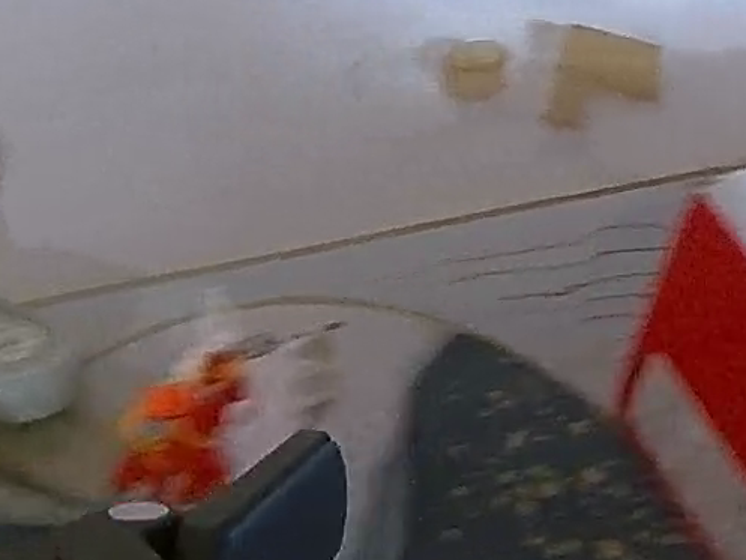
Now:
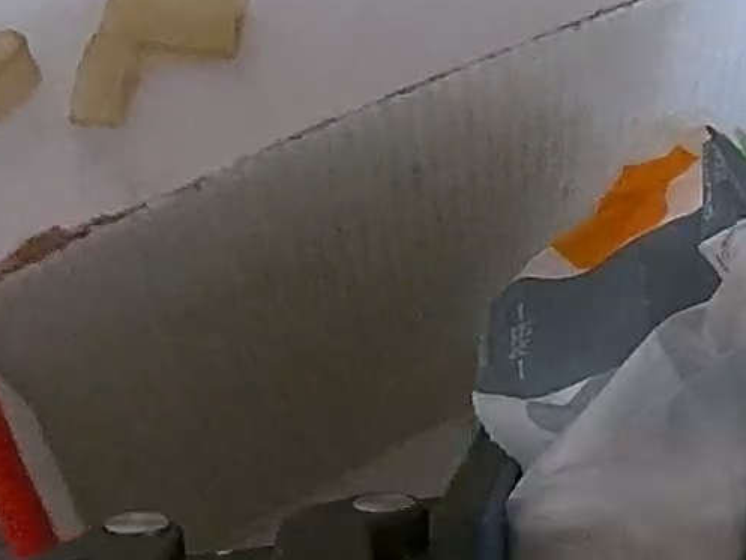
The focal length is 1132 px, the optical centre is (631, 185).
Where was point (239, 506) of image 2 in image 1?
hidden
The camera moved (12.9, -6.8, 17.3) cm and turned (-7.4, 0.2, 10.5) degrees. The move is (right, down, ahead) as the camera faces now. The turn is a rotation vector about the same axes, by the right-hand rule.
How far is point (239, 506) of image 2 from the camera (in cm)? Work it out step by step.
Match in image 1: hidden, so can't triangulate
Estimated depth ~ 24.6 cm
